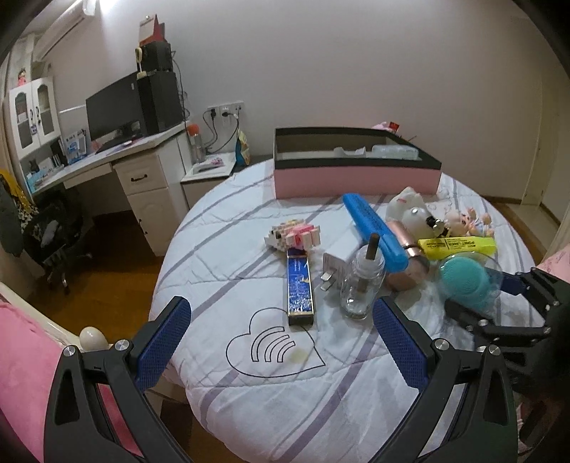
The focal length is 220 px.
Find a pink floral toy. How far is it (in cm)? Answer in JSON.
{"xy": [295, 233], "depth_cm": 20.2}
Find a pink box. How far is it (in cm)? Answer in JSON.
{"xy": [307, 167], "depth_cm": 28.4}
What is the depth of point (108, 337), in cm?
79.9
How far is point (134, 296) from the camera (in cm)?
102.6
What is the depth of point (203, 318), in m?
0.162
